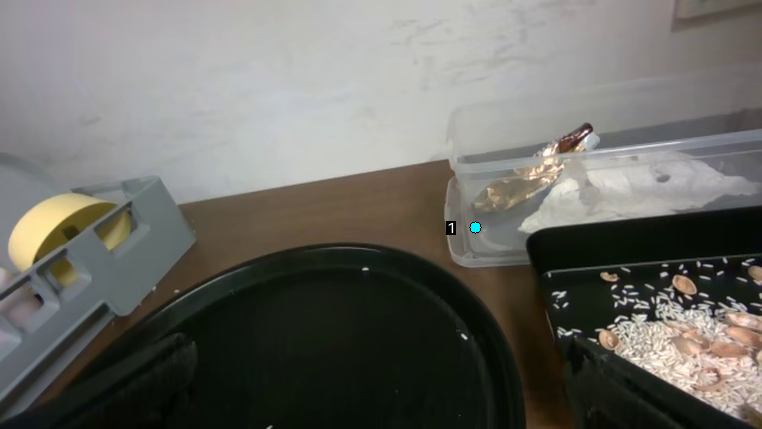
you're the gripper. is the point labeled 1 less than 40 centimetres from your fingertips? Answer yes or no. yes
